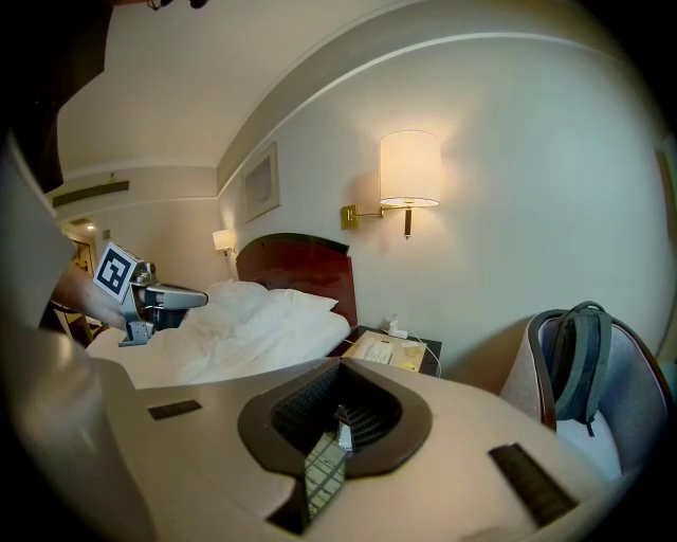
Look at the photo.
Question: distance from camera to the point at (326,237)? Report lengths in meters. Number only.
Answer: 1.044

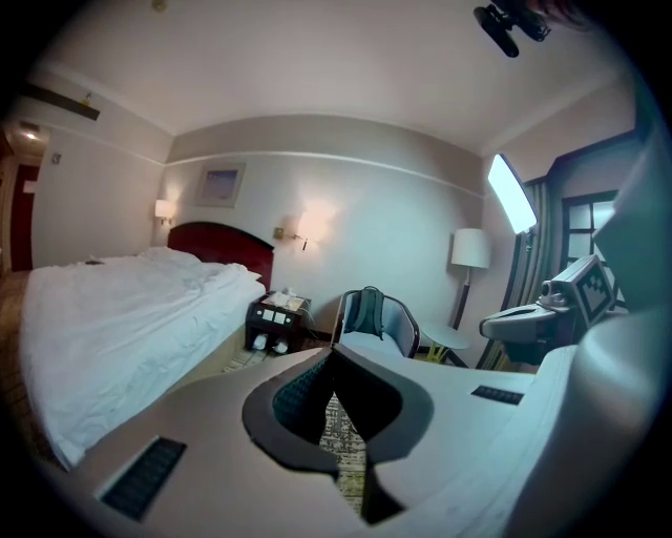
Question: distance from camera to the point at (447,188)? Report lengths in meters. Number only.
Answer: 1.608

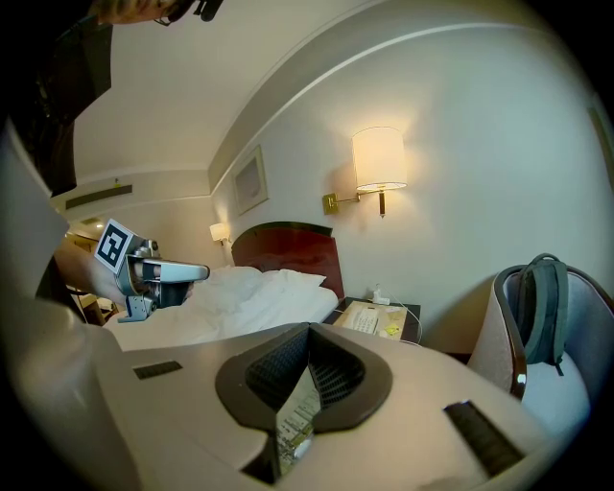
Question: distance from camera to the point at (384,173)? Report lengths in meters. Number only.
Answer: 0.519

